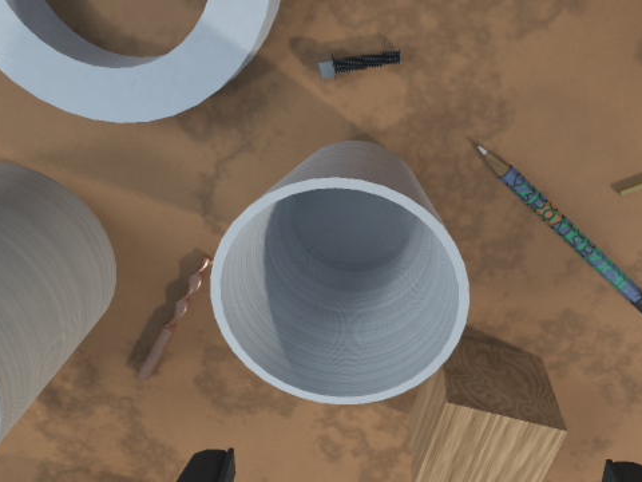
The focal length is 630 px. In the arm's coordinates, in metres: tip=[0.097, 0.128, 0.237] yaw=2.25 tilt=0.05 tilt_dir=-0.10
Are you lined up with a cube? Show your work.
Cube: at (486, 418)
Spot straight below the gripper: (408, 194)
Offset right in the picture ≈ 0.033 m
Offset up in the picture ≈ -0.074 m
Picture right, in the arm's axes = (cos(yaw), sin(yaw)) = (cos(2.25), sin(2.25)) = (-0.628, 0.778)
Picture up, in the arm's axes = (-sin(yaw), cos(yaw)) = (-0.778, -0.628)
Move = offset right · picture right + offset up · picture up = 0.033 · (-0.628, 0.778) + (-0.074) · (-0.778, -0.628) = (0.037, 0.072) m
Goal = tip + move = (0.097, 0.128) + (0.037, 0.072) = (0.134, 0.200) m
Length of the move = √(0.037² + 0.072²) = 0.081 m
Lined up (within 0.02 m)? 0.081 ≥ 0.02, so no
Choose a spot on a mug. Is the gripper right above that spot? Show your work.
Mug: at (3, 301)
Spot straight below the gripper: (408, 194)
Offset right in the picture ≈ -0.131 m
Offset up in the picture ≈ -0.018 m
Picture right, in the arm's axes = (cos(yaw), sin(yaw)) = (cos(2.25), sin(2.25)) = (-0.628, 0.778)
Picture up, in the arm's axes = (-sin(yaw), cos(yaw)) = (-0.778, -0.628)
Move = offset right · picture right + offset up · picture up = -0.131 · (-0.628, 0.778) + (-0.018) · (-0.778, -0.628) = (0.096, -0.091) m
Goal = tip + move = (0.097, 0.128) + (0.096, -0.091) = (0.193, 0.037) m
Length of the move = √(0.096² + (-0.091)²) = 0.132 m
Lined up (within 0.02 m)? 0.132 ≥ 0.02, so no
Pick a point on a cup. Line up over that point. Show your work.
Cup: at (341, 280)
Spot straight below the gripper: (408, 194)
Offset right in the picture ≈ -0.026 m
Offset up in the picture ≈ -0.033 m
Picture right, in the arm's axes = (cos(yaw), sin(yaw)) = (cos(2.25), sin(2.25)) = (-0.628, 0.778)
Picture up, in the arm's axes = (-sin(yaw), cos(yaw)) = (-0.778, -0.628)
Move = offset right · picture right + offset up · picture up = -0.026 · (-0.628, 0.778) + (-0.033) · (-0.778, -0.628) = (0.042, 0.000) m
Goal = tip + move = (0.097, 0.128) + (0.042, 0.000) = (0.139, 0.128) m
Length of the move = √(0.042² + 0.000²) = 0.042 m
Lined up to begin with (within 0.02 m)? 0.042 ≥ 0.02, so no
